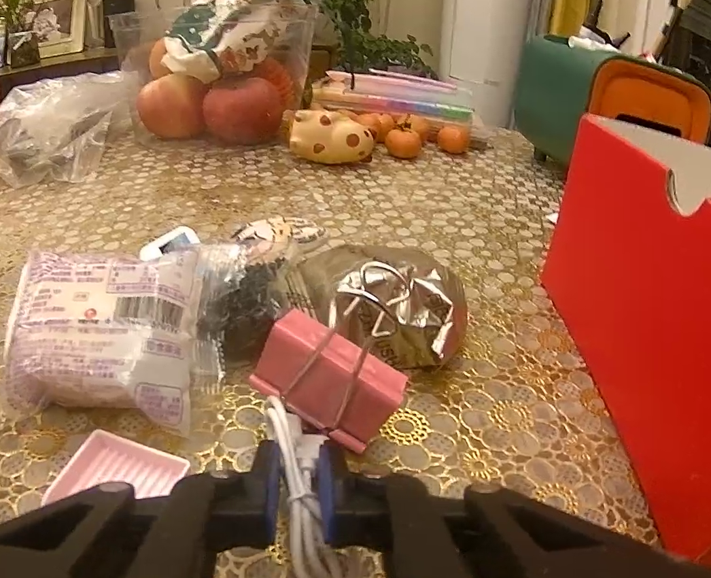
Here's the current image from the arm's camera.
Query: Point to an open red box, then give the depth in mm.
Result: (706,358), 151 mm
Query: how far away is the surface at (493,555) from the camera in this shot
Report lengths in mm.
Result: Depth: 72 mm.
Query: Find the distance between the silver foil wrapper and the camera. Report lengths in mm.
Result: 215 mm, roughly.
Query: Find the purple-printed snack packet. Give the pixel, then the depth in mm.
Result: (100,330), 172 mm
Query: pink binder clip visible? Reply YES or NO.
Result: YES
